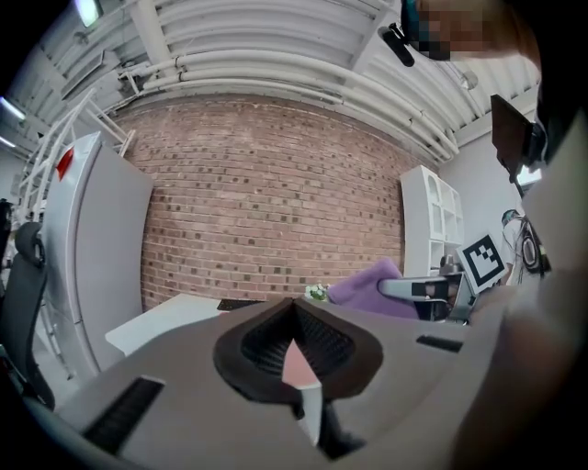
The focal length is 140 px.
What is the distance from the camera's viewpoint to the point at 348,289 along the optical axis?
8.18 inches

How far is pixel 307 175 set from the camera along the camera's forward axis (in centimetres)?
100.0

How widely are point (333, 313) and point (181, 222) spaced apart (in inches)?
41.96

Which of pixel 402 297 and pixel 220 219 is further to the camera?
pixel 220 219

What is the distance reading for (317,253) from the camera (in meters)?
0.965

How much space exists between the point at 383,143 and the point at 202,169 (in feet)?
5.967

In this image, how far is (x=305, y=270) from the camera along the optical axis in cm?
93.9

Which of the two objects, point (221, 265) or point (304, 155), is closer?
point (221, 265)

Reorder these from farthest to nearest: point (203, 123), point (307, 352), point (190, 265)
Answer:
point (203, 123)
point (190, 265)
point (307, 352)

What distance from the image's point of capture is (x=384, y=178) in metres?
1.175

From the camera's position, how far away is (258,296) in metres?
0.859

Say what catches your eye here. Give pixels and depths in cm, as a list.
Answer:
- cloth (369, 292): 19.6 cm

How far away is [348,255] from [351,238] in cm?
13.8

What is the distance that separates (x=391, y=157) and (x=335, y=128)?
2.385ft

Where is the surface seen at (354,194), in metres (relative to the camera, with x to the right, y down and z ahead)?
(0.511, -0.327, 1.074)

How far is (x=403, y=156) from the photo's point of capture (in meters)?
1.311

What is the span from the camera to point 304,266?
3.082ft

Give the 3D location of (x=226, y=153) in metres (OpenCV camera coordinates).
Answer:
(-0.492, -0.594, 0.890)
